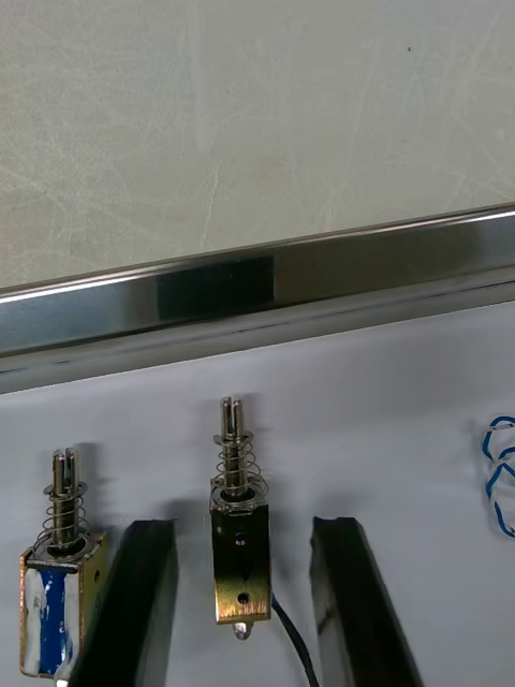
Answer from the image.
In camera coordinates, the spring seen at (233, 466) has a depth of 3.9 in.
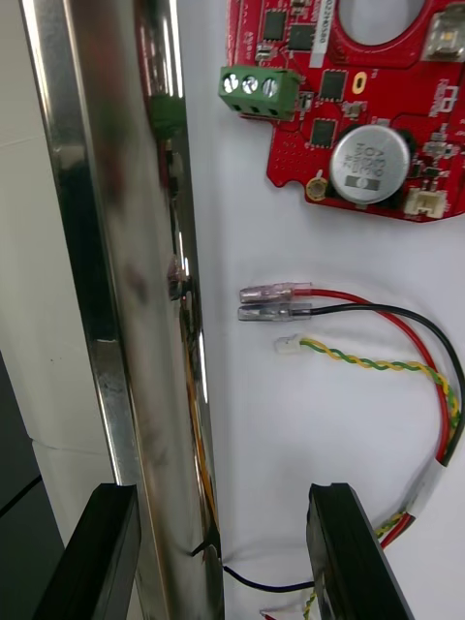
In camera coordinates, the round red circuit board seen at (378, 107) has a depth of 3.5 in.
